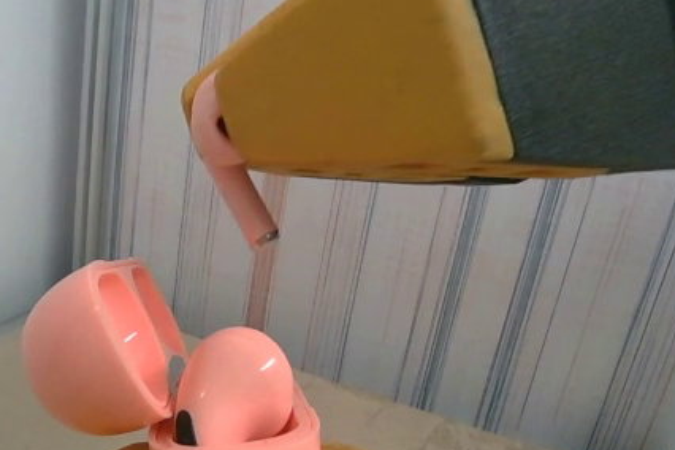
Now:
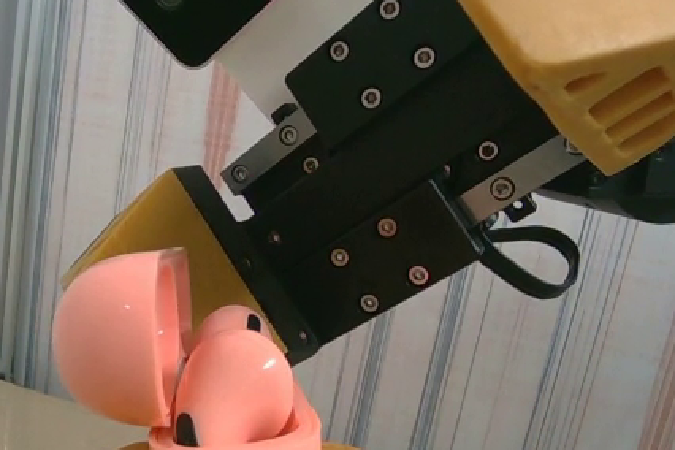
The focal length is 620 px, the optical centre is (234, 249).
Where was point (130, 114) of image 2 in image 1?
[205, 36]
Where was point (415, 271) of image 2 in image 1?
moved
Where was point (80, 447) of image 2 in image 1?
hidden
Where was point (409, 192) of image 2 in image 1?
moved
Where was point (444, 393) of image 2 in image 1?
[528, 320]
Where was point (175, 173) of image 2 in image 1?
moved
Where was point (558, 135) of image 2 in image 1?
moved
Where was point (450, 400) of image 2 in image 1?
[535, 327]
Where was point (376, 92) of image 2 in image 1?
moved
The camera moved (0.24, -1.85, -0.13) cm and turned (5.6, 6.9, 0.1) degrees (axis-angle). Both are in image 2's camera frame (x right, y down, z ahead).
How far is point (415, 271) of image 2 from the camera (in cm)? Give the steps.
Match in image 1: it moved, so can't triangulate
Depth by eye ≈ 16.2 cm
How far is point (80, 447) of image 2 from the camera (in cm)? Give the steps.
Match in image 1: hidden, so can't triangulate
Depth by eye ≈ 66.2 cm
